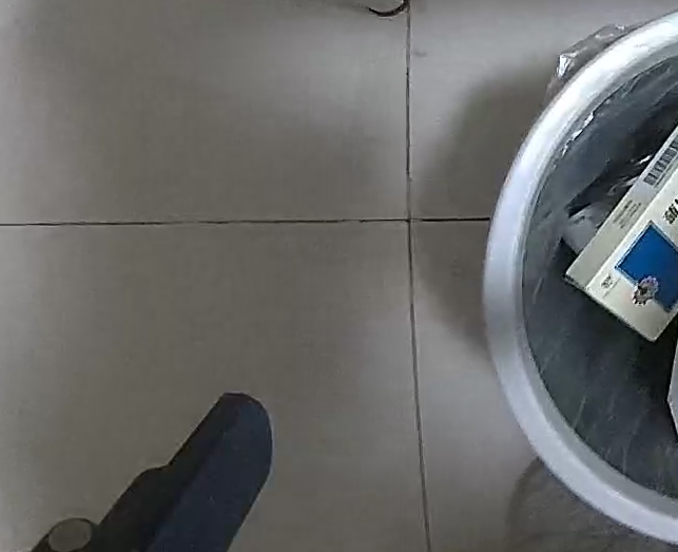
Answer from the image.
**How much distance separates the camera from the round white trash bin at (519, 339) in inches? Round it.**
10

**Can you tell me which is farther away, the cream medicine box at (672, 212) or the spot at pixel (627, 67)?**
cream medicine box at (672, 212)

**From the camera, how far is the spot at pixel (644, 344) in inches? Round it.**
13

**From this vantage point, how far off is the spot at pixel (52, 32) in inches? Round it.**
25

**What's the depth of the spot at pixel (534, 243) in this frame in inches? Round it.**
11

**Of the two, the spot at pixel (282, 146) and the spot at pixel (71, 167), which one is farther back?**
spot at pixel (71, 167)

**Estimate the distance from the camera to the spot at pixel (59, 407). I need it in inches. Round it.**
27

